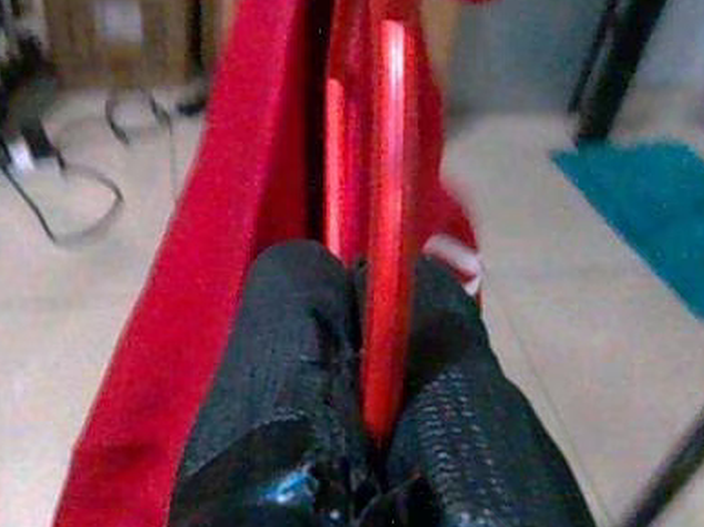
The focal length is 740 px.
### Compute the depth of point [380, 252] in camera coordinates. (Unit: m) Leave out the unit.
0.069

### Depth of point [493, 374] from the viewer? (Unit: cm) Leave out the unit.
6.9

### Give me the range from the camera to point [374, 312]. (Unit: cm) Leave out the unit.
6.9

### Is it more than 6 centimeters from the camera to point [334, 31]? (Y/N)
Y.

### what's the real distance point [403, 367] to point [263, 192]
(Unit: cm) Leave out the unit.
7.4

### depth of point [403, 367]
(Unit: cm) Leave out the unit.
6.8

